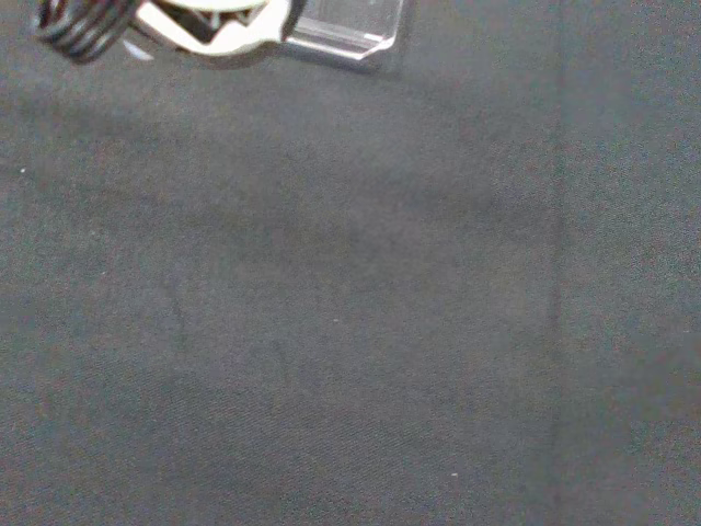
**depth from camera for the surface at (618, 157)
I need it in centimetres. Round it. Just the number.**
27

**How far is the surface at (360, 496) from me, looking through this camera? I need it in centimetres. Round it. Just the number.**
19

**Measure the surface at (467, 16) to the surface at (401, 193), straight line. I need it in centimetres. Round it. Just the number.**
11

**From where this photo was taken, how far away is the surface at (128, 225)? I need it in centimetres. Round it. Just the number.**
22

